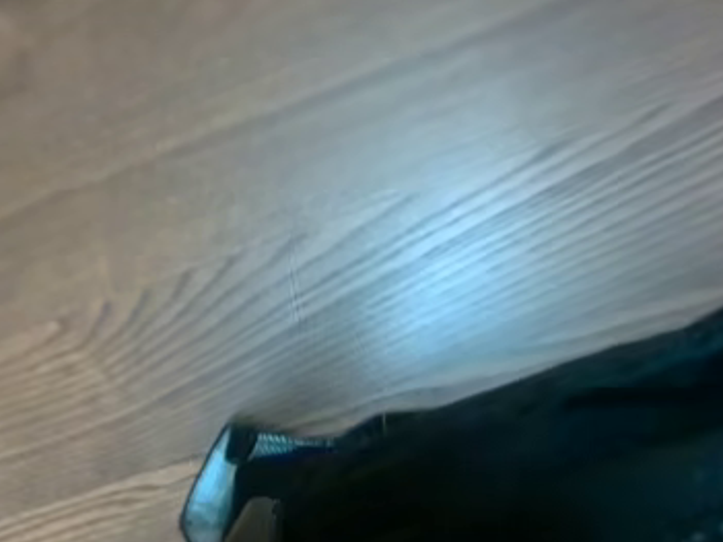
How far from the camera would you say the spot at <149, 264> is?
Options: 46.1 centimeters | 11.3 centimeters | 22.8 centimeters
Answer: 46.1 centimeters
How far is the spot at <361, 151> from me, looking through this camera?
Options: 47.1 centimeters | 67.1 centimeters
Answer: 47.1 centimeters
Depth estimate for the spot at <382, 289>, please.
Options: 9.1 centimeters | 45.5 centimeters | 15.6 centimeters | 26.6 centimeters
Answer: 45.5 centimeters
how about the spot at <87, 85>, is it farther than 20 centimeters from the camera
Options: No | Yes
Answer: Yes
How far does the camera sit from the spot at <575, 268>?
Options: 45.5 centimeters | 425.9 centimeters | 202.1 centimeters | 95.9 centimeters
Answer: 45.5 centimeters
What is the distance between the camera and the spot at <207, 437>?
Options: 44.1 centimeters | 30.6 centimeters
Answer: 44.1 centimeters
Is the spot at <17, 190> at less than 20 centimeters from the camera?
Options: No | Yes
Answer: No
